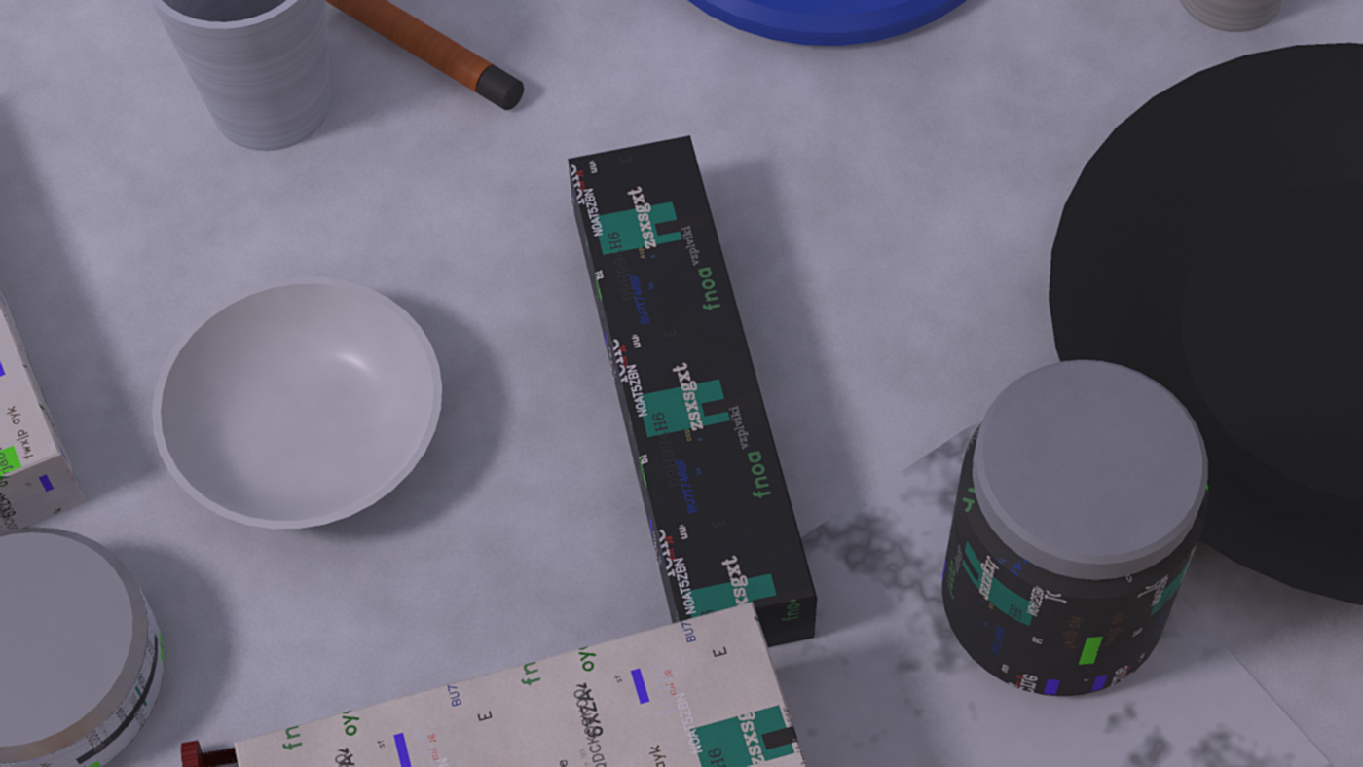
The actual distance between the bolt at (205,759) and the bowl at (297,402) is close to 5.5 inches.
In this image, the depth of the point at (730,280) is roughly 35.1 inches.
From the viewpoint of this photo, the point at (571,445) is 33.8 inches away.
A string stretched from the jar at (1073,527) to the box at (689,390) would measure 6.4 inches.
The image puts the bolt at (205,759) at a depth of 31.2 inches.
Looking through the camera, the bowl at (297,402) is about 34.1 inches away.
